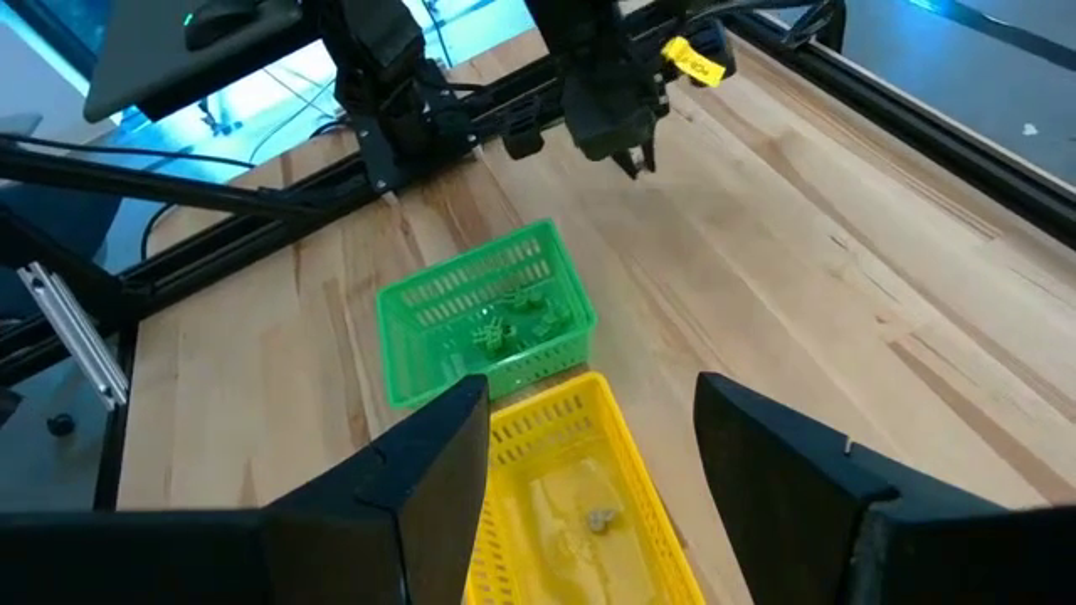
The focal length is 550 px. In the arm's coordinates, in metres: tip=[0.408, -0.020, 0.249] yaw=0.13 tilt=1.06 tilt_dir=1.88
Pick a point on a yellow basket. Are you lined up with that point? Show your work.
Yellow basket: at (559, 555)
Spot straight below the gripper: (691, 587)
Error right in the picture ≈ -0.081 m
Error up in the picture ≈ 0.032 m
Picture right, in the arm's axes = (cos(yaw), sin(yaw)) = (cos(0.13), sin(0.13)) = (0.992, 0.130)
Picture up, in the arm's axes = (-sin(yaw), cos(yaw)) = (-0.130, 0.992)
Move = error right × picture right + error up × picture up = -0.081 × (0.992, 0.130) + 0.032 × (-0.130, 0.992) = (-0.085, 0.021) m
Goal = tip + move = (0.408, -0.020) + (-0.085, 0.021) = (0.323, 0.001) m
Distance to move = √((-0.085)² + 0.021²) = 0.088 m
Lined up (within 0.02 m)? 0.088 ≥ 0.02, so no
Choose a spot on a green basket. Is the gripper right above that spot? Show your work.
Green basket: at (501, 291)
Spot straight below the gripper: (691, 587)
Error right in the picture ≈ -0.124 m
Error up in the picture ≈ 0.235 m
Picture right, in the arm's axes = (cos(yaw), sin(yaw)) = (cos(0.13), sin(0.13)) = (0.992, 0.130)
Picture up, in the arm's axes = (-sin(yaw), cos(yaw)) = (-0.130, 0.992)
Move = error right × picture right + error up × picture up = -0.124 × (0.992, 0.130) + 0.235 × (-0.130, 0.992) = (-0.154, 0.217) m
Goal = tip + move = (0.408, -0.020) + (-0.154, 0.217) = (0.254, 0.197) m
Distance to move = √((-0.154)² + 0.217²) = 0.266 m
Lined up (within 0.02 m)? 0.266 ≥ 0.02, so no
